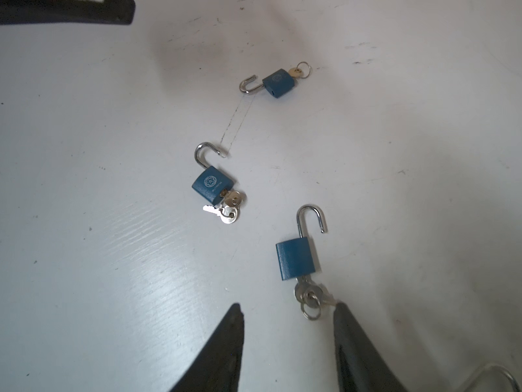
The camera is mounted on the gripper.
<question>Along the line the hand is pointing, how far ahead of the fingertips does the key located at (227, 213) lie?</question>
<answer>Moving straight along its axis, the tool tip reaches the level of the key located at (227, 213) after 92 millimetres.</answer>
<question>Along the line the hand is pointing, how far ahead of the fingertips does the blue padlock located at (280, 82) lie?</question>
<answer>Moving straight along its axis, the tool tip reaches the level of the blue padlock located at (280, 82) after 183 millimetres.</answer>
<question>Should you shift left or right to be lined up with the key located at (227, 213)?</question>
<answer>To center on the key located at (227, 213), the arm must translate left.</answer>
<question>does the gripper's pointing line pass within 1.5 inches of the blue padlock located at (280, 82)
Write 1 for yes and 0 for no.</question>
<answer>0</answer>
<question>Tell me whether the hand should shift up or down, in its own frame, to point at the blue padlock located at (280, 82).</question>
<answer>For pointing at the blue padlock located at (280, 82), the required vertical shift in the gripper's frame is up.</answer>
